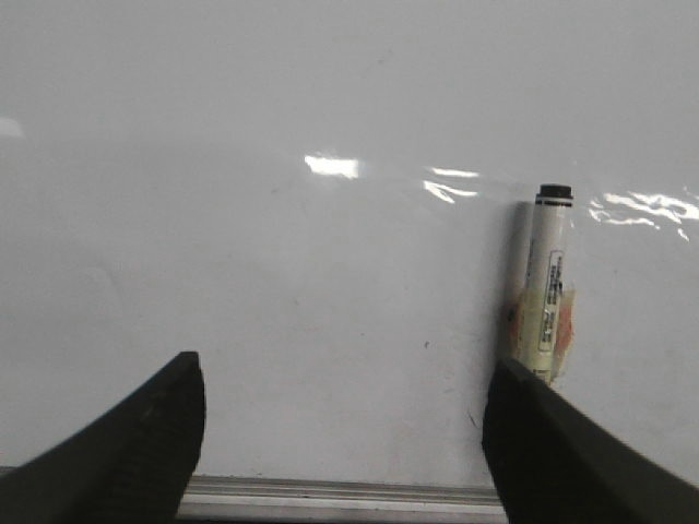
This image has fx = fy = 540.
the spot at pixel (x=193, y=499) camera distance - 0.252m
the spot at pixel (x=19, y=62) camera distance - 0.218m
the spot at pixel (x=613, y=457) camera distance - 0.078m
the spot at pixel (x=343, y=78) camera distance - 0.235m
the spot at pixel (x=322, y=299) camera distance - 0.247m
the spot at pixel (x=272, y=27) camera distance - 0.229m
